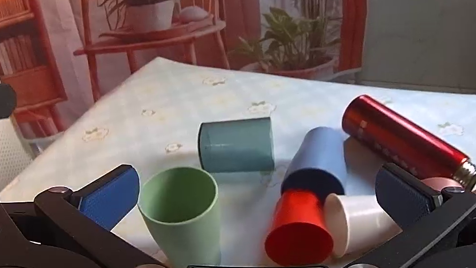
Input: Exchanging the teal cup at pixel column 235, row 144 with the blue cup at pixel column 315, row 162, does the blue cup at pixel column 315, row 162 travel toward the image's right or left side?
A. left B. right
Output: A
Input: If you rotated the image a full 360 degrees, which side of the teal cup at pixel column 235, row 144 would the red bottle at pixel column 406, row 138 be on, left or right?
A. left B. right
Output: B
Input: Measuring how far the blue cup at pixel column 315, row 162 is from the red bottle at pixel column 406, row 138, with the tape's end hooked on the blue cup at pixel column 315, row 162, which way does the tape run across the photo: left or right?
A. left B. right
Output: B
